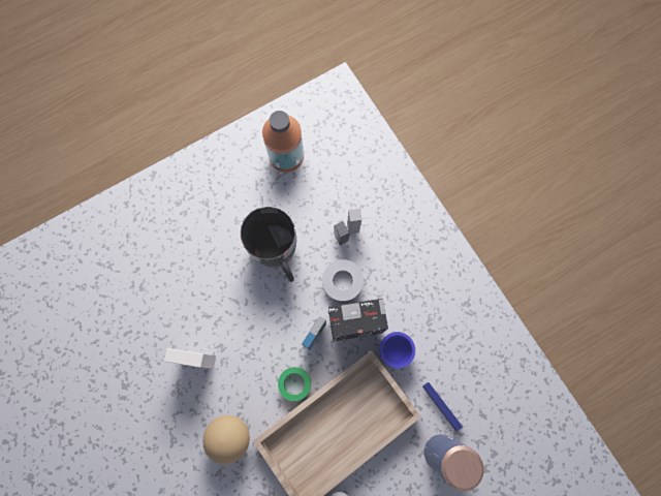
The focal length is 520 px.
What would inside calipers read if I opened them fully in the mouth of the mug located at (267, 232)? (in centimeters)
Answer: 8
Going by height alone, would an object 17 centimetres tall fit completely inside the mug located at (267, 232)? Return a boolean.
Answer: false
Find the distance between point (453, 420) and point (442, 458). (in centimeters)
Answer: 12
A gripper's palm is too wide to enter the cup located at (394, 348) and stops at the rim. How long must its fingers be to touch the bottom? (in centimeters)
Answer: 3
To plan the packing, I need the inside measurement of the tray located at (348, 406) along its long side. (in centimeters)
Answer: 20
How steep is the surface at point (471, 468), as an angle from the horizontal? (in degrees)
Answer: 0
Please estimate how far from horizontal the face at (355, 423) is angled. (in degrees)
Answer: 0
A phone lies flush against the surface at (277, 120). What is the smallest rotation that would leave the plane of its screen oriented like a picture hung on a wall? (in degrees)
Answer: 89
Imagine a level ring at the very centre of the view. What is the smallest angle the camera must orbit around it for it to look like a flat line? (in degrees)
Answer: 76
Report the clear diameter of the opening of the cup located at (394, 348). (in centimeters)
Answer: 4
